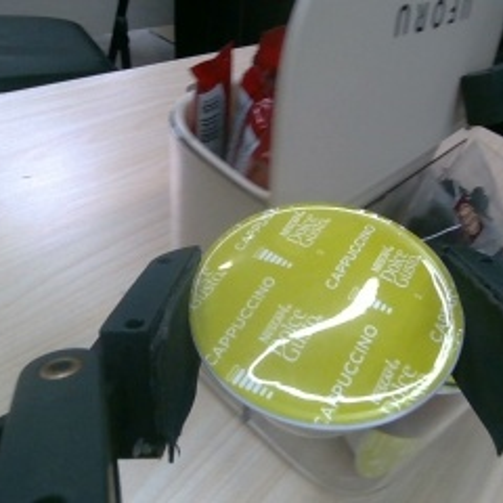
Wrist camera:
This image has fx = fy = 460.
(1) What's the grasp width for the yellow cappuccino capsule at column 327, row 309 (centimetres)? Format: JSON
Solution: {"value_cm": 4.8}
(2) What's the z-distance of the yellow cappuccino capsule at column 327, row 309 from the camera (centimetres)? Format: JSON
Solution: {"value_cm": 8.1}
